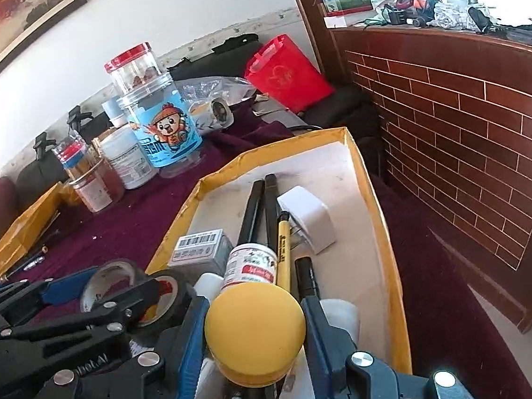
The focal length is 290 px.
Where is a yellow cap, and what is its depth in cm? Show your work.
Position in the image: (255, 328)
Edge pixels: (212, 353), (302, 311)
Span in the image = sqrt((302 - 212)^2 + (353 - 311)^2) = 99 px
Real span ≈ 3.8 cm
Distance from the camera = focal length * real span / span in the image = 290 * 3.8 / 99 = 11.1 cm
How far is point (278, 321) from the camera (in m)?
0.105
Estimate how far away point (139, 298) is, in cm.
16.4
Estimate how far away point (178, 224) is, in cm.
29.5
